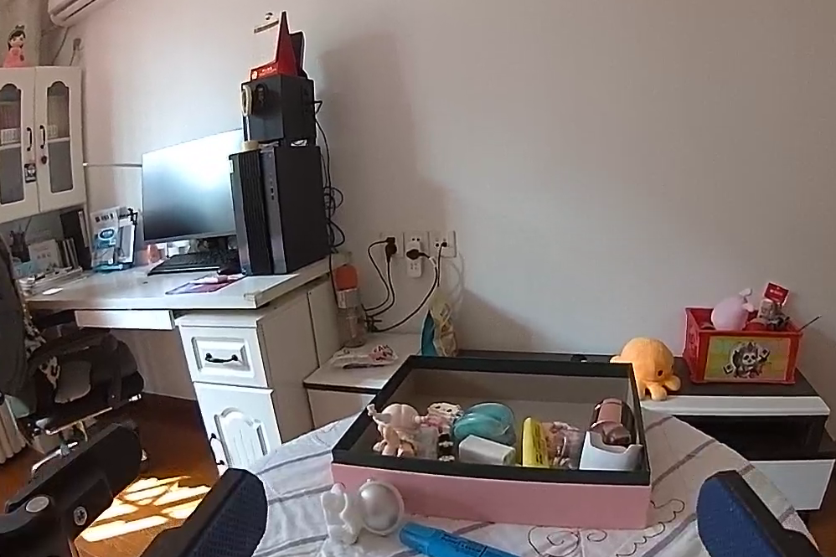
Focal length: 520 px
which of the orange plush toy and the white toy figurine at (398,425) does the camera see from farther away the orange plush toy
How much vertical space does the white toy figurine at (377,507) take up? 3.9 cm
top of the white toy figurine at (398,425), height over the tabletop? 7.0 cm
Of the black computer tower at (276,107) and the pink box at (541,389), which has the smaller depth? the pink box
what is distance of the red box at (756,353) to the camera 131.3 cm
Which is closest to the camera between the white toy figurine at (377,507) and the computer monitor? the white toy figurine
